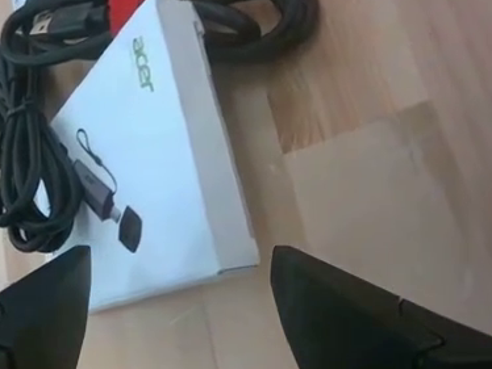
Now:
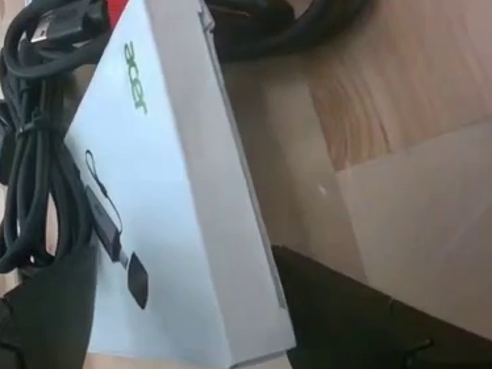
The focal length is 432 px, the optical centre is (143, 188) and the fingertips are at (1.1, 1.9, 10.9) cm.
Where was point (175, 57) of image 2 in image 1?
[179, 51]
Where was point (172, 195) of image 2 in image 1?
[175, 153]
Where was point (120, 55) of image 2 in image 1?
[127, 48]
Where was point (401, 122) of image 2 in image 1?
[331, 118]
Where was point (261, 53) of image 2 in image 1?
[235, 58]
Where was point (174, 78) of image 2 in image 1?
[178, 66]
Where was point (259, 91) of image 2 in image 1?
[228, 90]
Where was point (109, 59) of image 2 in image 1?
[115, 51]
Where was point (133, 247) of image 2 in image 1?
[127, 202]
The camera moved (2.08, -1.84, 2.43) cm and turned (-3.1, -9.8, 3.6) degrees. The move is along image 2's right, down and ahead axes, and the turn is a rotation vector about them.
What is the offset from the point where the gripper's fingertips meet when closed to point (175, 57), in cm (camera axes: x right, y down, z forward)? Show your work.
Match in image 1: (179, 51)
Lens distortion: small
With the camera's turn undone = (179, 51) rotated by (3.1, 9.8, -3.6) degrees = (247, 16)
Parallax in x = 247 - 175 = 72 px
Pixels from centre = 247 - 143 = 104 px
Depth = (focal length * move right - pixels from centre * move ahead) / parallax = (432 * 2.08 - 104 * 2.43) / 72 = (898.56 - 252.72) / 72 = 645.84 / 72 = 9.0 cm
Right of the camera = (x - centre x) * depth / focal length = (175 - 143) * 9.0 / 432 = 0.7 cm
Down from the camera = (y - centre y) * depth / focal length = (57 - 188) * 9.0 / 432 = -2.7 cm
From the fingertips = (right, down, depth) - fingertips = (0.7, -2.7, 9.0) - (1.1, 1.9, 10.9) = (-0.4, -4.6, -1.9) cm
Would closing now pinch that exact spot? no
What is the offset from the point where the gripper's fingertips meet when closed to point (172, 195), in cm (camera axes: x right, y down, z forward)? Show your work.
Match in image 1: (175, 153)
Lens distortion: small
With the camera's turn undone = (175, 153) rotated by (3.1, 9.8, -3.6) degrees = (248, 124)
Parallax in x = 248 - 172 = 76 px
Pixels from centre = 248 - 143 = 105 px
Depth = (focal length * move right - pixels from centre * move ahead) / parallax = (432 * 2.08 - 105 * 2.43) / 76 = (898.56 - 255.15) / 76 = 643.41 / 76 = 8.5 cm
Right of the camera = (x - centre x) * depth / focal length = (172 - 143) * 8.5 / 432 = 0.6 cm
Down from the camera = (y - centre y) * depth / focal length = (195 - 188) * 8.5 / 432 = 0.1 cm
From the fingertips = (right, down, depth) - fingertips = (0.6, 0.1, 8.5) - (1.1, 1.9, 10.9) = (-0.5, -1.8, -2.4) cm
Would closing now pinch that exact spot? no
